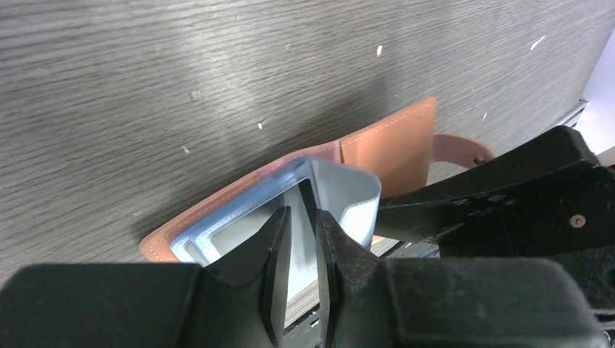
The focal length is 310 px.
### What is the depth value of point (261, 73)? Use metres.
0.133 metres

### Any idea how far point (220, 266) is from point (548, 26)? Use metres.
0.380 metres

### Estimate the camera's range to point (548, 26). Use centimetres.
30.3 centimetres

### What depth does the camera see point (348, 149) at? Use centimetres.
15.2 centimetres

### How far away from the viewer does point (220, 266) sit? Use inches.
3.1 inches

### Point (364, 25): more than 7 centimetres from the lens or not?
Yes

